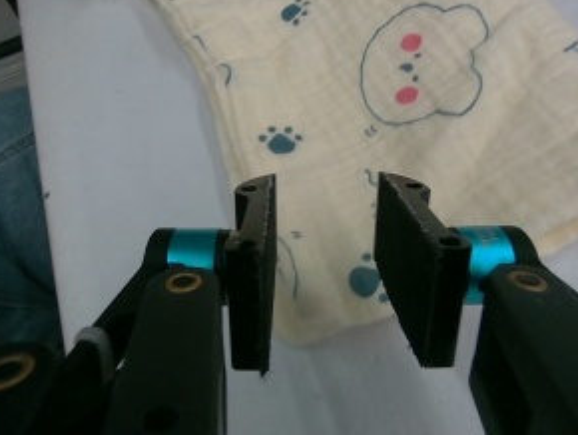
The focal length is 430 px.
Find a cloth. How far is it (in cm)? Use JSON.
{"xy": [393, 64], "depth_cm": 18.2}
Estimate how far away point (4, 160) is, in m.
0.311
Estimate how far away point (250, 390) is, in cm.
13.3
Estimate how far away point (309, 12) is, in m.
0.210
